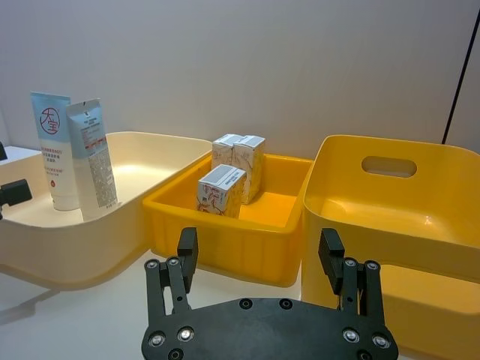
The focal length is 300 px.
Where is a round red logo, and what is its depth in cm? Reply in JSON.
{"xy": [49, 119], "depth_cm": 42.1}
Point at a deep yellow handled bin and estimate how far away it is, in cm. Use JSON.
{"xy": [400, 200], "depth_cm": 46.8}
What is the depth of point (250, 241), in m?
0.30
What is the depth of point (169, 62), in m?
0.54
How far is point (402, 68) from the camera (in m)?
0.42
